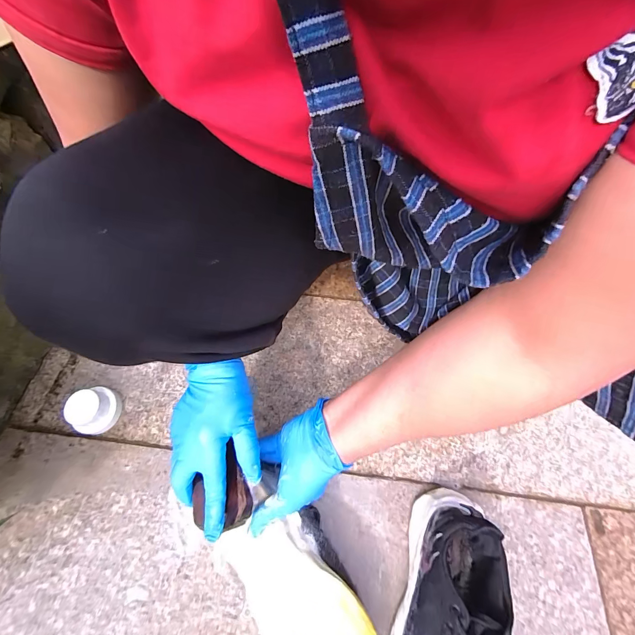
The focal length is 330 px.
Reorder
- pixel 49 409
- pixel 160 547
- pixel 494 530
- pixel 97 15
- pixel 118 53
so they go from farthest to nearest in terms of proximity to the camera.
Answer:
pixel 49 409, pixel 160 547, pixel 494 530, pixel 118 53, pixel 97 15

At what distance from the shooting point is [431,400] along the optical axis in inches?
9.32

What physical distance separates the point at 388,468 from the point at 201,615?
27.2cm

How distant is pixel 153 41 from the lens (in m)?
0.12

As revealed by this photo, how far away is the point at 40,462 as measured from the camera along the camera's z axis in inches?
17.27

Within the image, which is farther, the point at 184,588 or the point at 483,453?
the point at 483,453

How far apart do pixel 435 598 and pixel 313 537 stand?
0.423 feet

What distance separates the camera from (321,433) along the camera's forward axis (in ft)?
1.03

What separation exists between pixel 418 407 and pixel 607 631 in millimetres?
412

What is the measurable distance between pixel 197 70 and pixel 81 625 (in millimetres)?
559

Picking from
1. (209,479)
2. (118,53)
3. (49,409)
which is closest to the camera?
(118,53)

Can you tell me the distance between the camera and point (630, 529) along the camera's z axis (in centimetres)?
45.9

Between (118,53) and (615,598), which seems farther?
(615,598)

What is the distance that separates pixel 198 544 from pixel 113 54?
493 millimetres

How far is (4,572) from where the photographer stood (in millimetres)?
393

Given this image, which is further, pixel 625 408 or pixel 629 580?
pixel 629 580

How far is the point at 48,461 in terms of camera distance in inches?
17.30

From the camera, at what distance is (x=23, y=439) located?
17.52 inches

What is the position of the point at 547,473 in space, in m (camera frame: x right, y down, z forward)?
(0.299, 0.201, 0.477)

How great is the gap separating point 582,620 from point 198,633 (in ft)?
1.40

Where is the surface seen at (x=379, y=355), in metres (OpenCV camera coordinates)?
(0.091, 0.055, 0.521)

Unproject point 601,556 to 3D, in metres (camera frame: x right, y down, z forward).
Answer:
(0.336, 0.282, 0.446)

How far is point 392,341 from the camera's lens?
0.53 m
